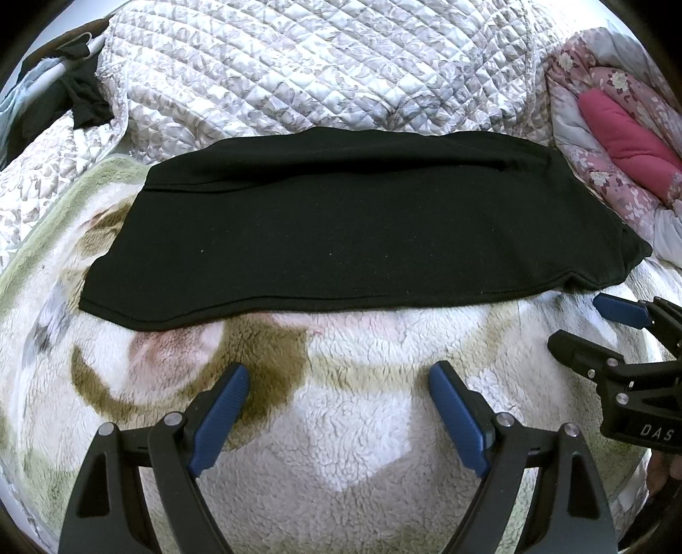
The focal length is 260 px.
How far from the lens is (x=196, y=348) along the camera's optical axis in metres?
0.127

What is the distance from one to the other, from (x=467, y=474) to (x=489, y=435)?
0.114 ft

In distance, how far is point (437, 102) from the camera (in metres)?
0.326

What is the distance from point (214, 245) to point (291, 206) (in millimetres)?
65

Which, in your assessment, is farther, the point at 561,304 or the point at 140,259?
the point at 140,259

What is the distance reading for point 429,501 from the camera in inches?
2.83

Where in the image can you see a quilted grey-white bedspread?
(320,64)

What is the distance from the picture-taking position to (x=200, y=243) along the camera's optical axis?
0.562 ft

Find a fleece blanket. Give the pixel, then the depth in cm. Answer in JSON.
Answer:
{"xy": [341, 426], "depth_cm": 9.6}

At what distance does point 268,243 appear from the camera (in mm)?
164

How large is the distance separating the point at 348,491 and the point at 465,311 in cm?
10.5

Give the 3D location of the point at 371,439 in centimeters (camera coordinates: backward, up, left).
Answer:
(-9.2, -5.8, -1.4)

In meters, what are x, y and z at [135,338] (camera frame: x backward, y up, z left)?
(-0.135, -0.030, 0.135)

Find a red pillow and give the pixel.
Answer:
(631, 141)

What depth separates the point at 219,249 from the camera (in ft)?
0.541

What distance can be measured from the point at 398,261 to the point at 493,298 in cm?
6.0

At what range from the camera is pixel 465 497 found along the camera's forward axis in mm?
70

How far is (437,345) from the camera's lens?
0.118 metres

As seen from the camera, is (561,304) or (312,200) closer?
(561,304)

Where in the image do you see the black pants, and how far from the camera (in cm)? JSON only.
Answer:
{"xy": [341, 226], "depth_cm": 17.1}
